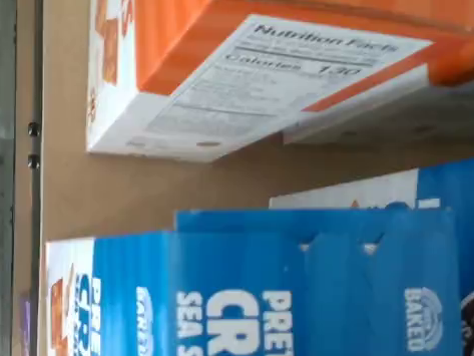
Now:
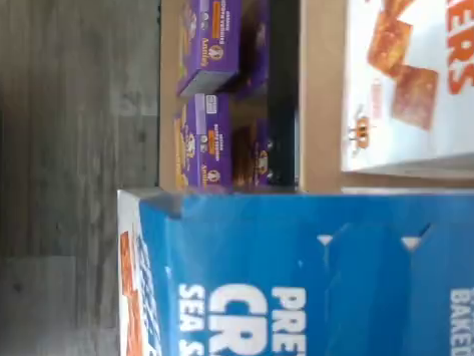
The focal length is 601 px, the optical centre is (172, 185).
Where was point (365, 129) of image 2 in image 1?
[93, 101]
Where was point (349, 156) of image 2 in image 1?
[88, 134]
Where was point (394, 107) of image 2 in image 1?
[103, 69]
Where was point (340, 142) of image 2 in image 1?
[85, 121]
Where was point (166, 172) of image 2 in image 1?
[25, 198]
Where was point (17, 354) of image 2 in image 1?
out of view
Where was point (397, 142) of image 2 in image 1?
[106, 106]
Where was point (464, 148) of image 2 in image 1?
[129, 94]
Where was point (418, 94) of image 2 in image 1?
[111, 48]
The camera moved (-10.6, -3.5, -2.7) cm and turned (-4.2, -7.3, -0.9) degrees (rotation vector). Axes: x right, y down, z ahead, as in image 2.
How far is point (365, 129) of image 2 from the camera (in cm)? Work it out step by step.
Same point in image 1: (93, 101)
Lens distortion: small
Corrected for the turn = (93, 101) rotated by (4.2, 7.3, 0.9) degrees = (171, 56)
Parallax in x = 171 - 365 = -194 px
Pixels from centre = 171 - 172 = -1 px
Depth = (focal length * move right - pixels from centre * move ahead) / parallax = (601 * (-10.6) - (-1) * (-2.7)) / (-194) = (-6370.6 - 2.7) / (-194) = -6373.3 / (-194) = 32.9 cm
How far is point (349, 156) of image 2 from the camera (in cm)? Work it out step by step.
Same point in image 1: (88, 134)
Lens distortion: small
Corrected for the turn = (88, 134) rotated by (4.2, 7.3, 0.9) degrees = (166, 89)
Parallax in x = 166 - 349 = -183 px
Pixels from centre = 166 - 172 = -6 px
Depth = (focal length * move right - pixels from centre * move ahead) / parallax = (601 * (-10.6) - (-6) * (-2.7)) / (-183) = (-6370.6 - 16.2) / (-183) = -6386.8 / (-183) = 34.9 cm
